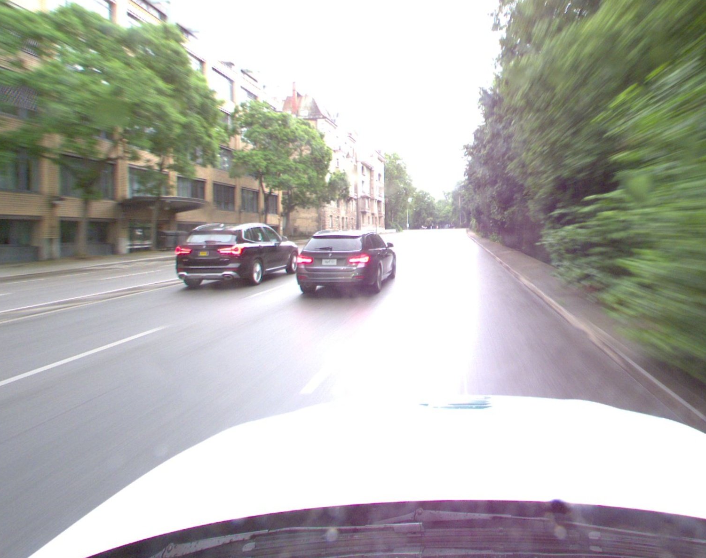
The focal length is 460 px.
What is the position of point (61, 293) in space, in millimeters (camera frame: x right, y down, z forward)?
(-7042, 242, 13366)

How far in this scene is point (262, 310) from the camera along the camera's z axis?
907 centimetres

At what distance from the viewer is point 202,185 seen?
4932 cm

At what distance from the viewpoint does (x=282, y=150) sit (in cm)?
5843

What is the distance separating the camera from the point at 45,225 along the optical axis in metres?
32.4

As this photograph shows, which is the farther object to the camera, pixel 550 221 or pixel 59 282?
pixel 59 282

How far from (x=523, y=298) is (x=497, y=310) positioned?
1.40 meters

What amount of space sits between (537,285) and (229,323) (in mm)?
6140

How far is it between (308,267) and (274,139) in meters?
48.7

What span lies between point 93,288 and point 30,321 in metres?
5.35

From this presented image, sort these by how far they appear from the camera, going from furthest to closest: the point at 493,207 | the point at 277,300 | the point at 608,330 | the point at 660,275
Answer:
the point at 493,207
the point at 277,300
the point at 608,330
the point at 660,275

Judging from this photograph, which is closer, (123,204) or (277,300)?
(277,300)

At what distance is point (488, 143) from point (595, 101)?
12.8m

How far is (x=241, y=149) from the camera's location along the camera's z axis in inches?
1891

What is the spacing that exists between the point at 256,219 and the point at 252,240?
47799mm

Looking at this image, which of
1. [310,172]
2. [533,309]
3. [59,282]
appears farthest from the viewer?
[310,172]

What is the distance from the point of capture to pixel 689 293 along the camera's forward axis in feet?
9.69

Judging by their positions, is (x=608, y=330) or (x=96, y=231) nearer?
(x=608, y=330)

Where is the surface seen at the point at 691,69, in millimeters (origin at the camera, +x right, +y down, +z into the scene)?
(2925, -1771, 3280)

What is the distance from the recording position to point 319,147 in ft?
164

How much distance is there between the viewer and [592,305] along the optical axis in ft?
22.9

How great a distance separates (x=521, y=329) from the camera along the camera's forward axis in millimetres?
6363

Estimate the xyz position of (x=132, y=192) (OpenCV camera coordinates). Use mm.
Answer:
(-16623, -6943, 39661)
